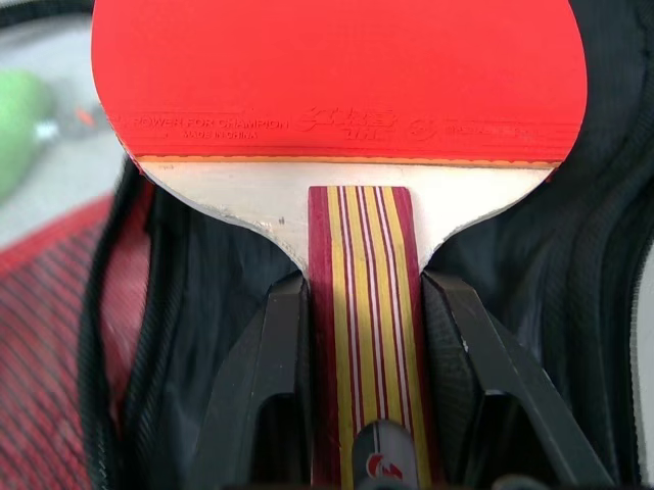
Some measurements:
For this image, determine the depth of the point at [134, 22]. Give it in centimetres. Format: JSON
=> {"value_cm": 10.3}
how far behind the point at [357, 339], depth-wise, is the point at [201, 84] in centimetres? Format: JSON
=> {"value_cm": 2.5}
how far is it the point at [436, 170] to the point at [201, 84]
Give it in centimetres. Format: JSON
=> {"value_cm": 6.5}
How long would a straight line from the point at [96, 76] to the point at [453, 154] be in centimetres? Format: JSON
=> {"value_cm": 9.5}
what is distance of the point at [453, 154] to the camera
Give it in centimetres. Format: JSON
=> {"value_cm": 10.8}
What's the z-distance of the point at [96, 76] from the camera in centimetres? Format: JSON
=> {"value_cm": 10.2}
Please give distance of the point at [357, 339] from the point at [311, 276]. Give it in centimetres. Format: JSON
=> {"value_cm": 1.7}
